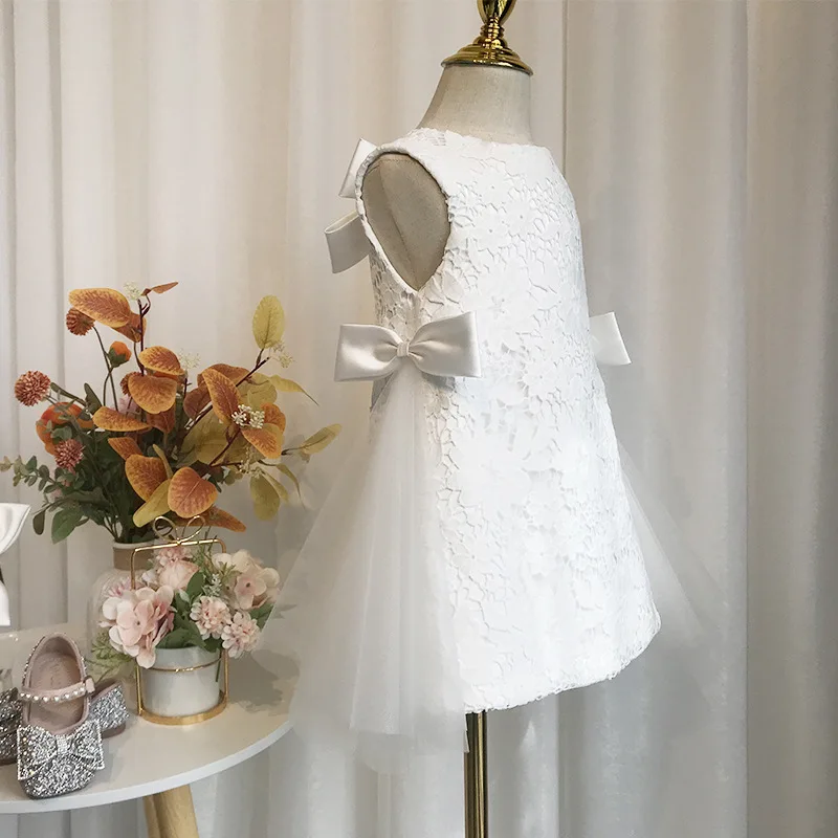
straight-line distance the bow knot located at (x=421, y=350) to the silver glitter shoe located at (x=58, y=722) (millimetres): 428
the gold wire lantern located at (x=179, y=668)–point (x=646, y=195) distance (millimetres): 647
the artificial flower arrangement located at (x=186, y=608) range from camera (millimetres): 1122
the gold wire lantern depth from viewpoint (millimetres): 1143
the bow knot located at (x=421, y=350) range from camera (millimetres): 984
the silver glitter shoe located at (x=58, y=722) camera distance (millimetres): 1042
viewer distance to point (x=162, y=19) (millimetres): 1379
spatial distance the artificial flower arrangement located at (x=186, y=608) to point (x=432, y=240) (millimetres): 395
